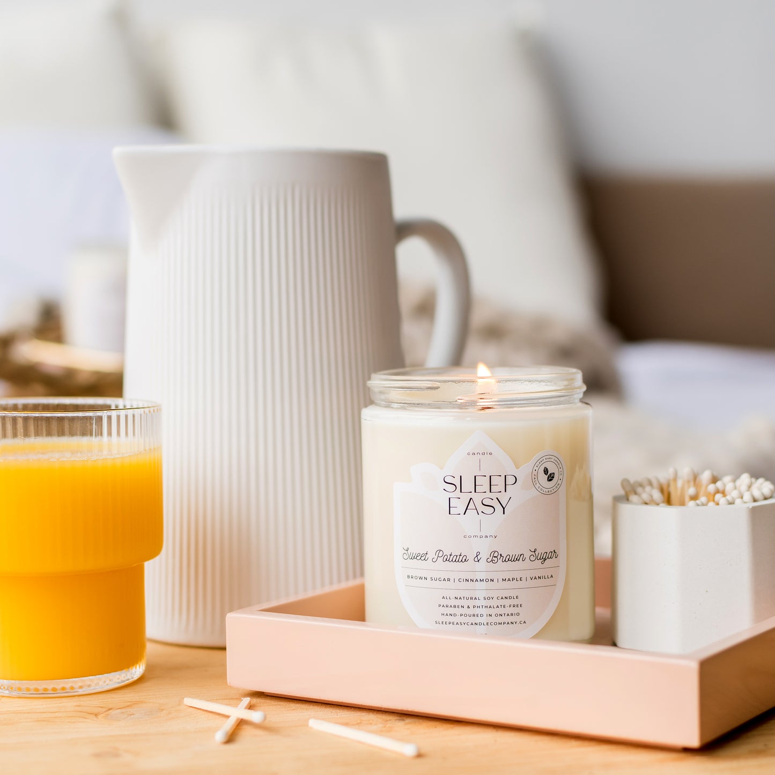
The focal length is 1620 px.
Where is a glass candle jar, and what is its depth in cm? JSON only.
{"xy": [478, 501], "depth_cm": 58.9}
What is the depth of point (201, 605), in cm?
68.6
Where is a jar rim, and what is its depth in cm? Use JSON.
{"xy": [475, 386], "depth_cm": 61.0}
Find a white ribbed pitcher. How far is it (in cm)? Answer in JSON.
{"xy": [265, 362], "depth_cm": 67.8}
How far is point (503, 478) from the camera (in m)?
0.589
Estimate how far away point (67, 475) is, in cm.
61.3
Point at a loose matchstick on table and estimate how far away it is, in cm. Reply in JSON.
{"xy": [366, 737], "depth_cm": 56.4}
